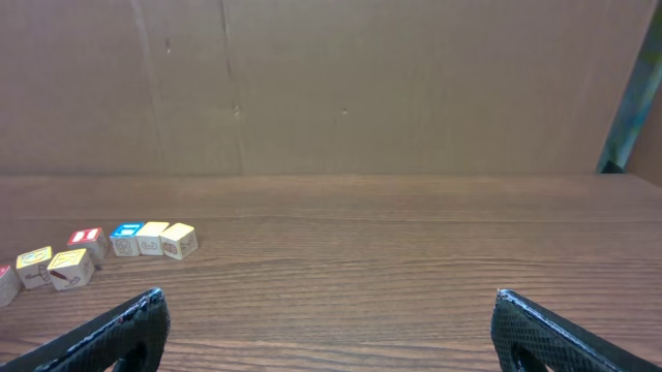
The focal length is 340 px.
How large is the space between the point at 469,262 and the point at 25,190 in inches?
28.70

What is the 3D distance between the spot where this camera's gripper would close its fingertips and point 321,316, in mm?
247

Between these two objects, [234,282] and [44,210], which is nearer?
[234,282]

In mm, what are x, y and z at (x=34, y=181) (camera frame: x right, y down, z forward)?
(-548, -6, 621)

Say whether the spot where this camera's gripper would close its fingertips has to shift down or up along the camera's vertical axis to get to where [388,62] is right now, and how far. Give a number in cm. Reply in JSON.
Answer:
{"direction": "up", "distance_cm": 23.2}

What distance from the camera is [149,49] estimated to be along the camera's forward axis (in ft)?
1.788

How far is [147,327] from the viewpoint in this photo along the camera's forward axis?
0.085m

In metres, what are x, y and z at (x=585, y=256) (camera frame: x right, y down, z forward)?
(0.310, 0.087, 0.399)

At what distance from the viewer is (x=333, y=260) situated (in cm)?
40.0

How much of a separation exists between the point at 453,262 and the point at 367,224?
12.6 cm

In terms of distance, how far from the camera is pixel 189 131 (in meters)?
0.604

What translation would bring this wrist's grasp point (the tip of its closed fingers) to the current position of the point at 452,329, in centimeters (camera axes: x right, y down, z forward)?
(11.5, 9.8, 21.2)

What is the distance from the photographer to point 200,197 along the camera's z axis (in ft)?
1.810

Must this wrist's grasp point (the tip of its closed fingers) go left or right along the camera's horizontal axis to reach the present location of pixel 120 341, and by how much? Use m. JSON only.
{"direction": "left", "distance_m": 0.046}

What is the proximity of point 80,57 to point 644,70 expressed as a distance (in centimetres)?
92.1

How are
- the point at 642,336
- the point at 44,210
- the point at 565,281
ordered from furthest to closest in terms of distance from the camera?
the point at 44,210 → the point at 565,281 → the point at 642,336

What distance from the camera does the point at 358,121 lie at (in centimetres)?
58.6

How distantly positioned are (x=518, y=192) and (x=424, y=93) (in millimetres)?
227

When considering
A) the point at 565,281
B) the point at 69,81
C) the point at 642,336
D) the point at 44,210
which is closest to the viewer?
the point at 642,336

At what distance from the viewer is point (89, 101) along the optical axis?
1.929ft

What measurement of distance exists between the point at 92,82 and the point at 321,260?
0.509 meters

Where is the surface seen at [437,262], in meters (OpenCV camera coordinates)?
(0.128, 0.092, 0.393)

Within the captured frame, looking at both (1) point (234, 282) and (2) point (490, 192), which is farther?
(2) point (490, 192)

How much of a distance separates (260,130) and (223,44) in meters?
0.150

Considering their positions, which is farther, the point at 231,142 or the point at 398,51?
the point at 231,142

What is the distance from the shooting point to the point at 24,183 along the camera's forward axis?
617 millimetres

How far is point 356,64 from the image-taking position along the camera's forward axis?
1.784ft
